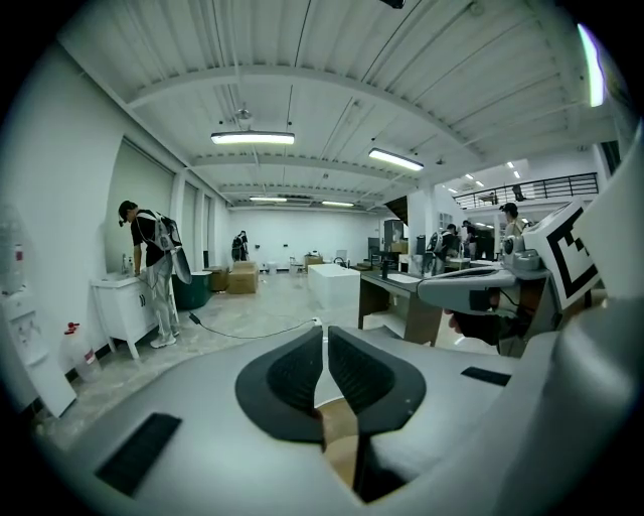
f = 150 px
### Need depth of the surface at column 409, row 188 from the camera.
Roughly 4.168 m.

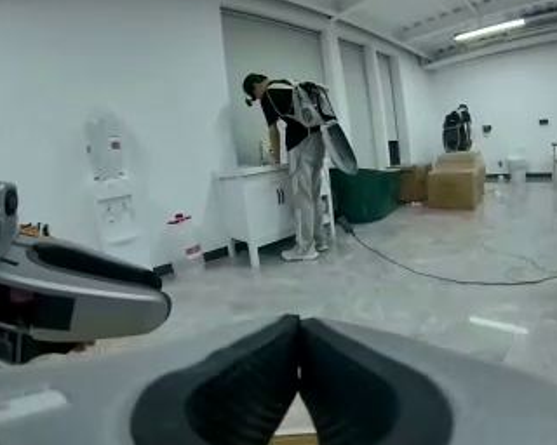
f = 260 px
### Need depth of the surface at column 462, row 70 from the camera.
Roughly 4.111 m.

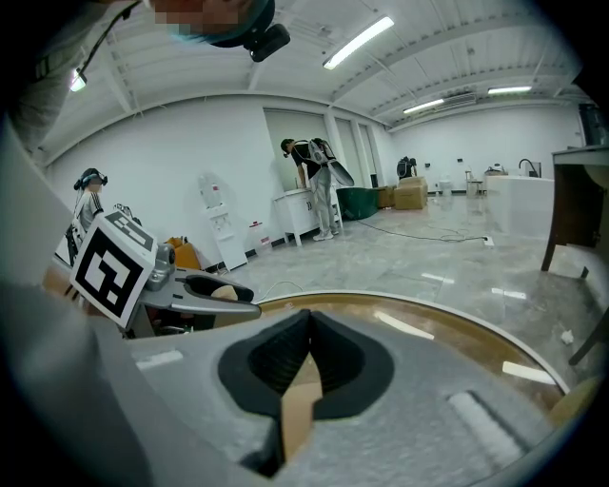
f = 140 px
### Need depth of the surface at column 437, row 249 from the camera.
Roughly 1.065 m.

